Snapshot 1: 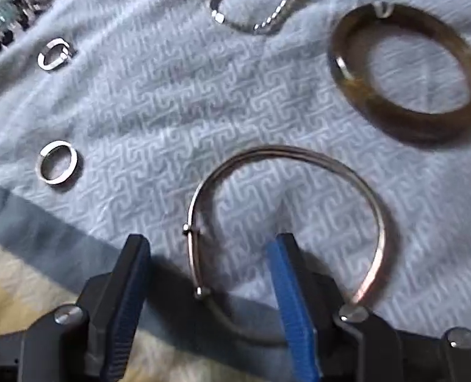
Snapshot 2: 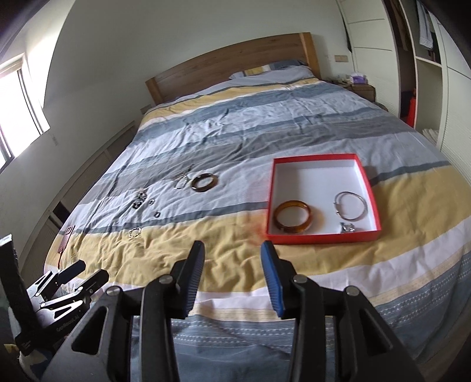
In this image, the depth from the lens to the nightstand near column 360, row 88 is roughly 1.146 metres.
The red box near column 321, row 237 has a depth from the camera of 0.258 metres.
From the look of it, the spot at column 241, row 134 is 0.676 metres from the camera.
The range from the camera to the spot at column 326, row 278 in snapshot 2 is 0.211 metres.
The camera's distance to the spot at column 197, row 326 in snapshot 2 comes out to 0.207 metres.
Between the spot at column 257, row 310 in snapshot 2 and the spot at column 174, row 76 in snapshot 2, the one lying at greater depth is the spot at column 174, row 76 in snapshot 2.
